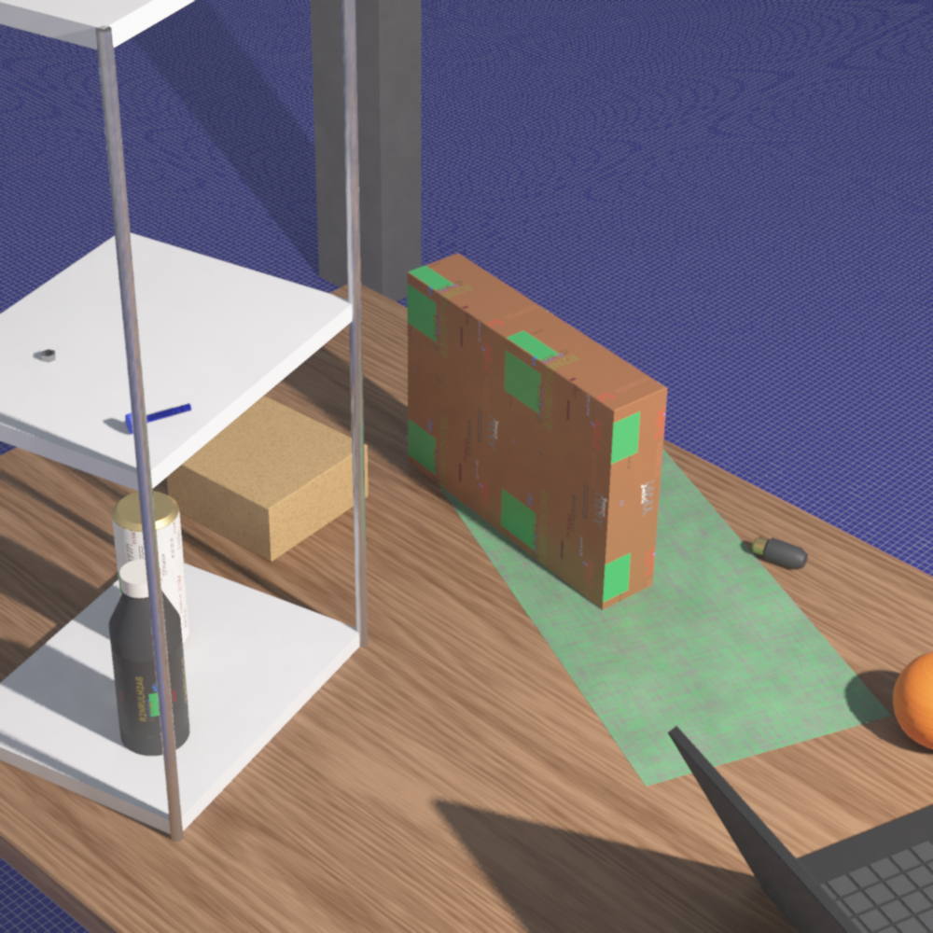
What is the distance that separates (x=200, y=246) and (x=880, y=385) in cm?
123.5

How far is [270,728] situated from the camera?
1721mm

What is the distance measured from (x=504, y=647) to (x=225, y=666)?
0.234 meters

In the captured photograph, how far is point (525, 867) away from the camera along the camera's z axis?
1.615 meters

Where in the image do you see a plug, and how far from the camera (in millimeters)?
(780, 552), 1908 millimeters

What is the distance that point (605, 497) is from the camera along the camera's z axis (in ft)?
5.907

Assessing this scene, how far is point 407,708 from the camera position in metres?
1.760

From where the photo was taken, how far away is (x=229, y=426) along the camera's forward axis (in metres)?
1.988

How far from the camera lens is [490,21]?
186.43 inches

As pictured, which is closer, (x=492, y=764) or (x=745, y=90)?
(x=492, y=764)

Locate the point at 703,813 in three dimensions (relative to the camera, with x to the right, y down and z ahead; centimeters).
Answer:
(18.1, 26.5, 166.4)

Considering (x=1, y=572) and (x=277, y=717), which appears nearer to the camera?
(x=277, y=717)

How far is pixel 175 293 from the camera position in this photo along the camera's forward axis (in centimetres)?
164.3

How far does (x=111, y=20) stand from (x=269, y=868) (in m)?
0.656

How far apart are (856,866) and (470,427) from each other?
0.546 m

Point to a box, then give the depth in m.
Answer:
[535,428], 1.850 m

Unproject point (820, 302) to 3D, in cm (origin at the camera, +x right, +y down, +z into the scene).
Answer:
(61.3, -28.4, 376.6)

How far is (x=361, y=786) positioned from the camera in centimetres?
168.4

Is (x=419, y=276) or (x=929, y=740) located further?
(x=419, y=276)
